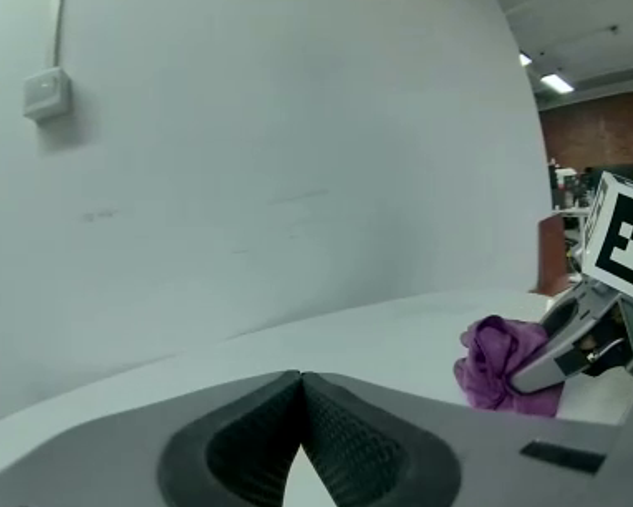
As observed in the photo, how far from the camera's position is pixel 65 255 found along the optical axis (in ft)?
1.15

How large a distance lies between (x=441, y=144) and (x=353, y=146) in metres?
0.33

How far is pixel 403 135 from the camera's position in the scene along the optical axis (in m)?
0.64

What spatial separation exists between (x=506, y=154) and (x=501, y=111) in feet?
0.62

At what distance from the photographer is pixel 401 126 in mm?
631

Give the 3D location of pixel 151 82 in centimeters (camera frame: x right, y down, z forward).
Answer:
(-32.5, -34.7, 37.9)

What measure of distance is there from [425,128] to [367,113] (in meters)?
0.21

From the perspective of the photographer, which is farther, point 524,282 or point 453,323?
point 524,282

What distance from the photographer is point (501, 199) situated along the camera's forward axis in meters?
0.87

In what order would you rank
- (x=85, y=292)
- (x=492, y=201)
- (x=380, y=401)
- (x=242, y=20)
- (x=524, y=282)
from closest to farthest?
1. (x=380, y=401)
2. (x=85, y=292)
3. (x=242, y=20)
4. (x=492, y=201)
5. (x=524, y=282)

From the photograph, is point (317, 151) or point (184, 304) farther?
point (317, 151)

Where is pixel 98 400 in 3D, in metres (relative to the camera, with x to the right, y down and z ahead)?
(-0.383, 0.267, 0.314)

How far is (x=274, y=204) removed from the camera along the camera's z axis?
513mm

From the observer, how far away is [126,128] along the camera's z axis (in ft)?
1.23

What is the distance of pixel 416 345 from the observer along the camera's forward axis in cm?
38.6

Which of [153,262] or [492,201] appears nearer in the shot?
[153,262]

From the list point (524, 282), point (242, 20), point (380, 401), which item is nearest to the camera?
point (380, 401)

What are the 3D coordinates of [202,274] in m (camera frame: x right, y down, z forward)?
(-0.227, 0.042, 0.469)

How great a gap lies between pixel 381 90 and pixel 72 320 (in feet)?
3.00

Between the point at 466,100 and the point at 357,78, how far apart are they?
48.1cm

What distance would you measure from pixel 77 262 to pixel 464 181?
3.507 ft

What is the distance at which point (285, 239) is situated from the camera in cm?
53.1

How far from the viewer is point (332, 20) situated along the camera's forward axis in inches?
20.39
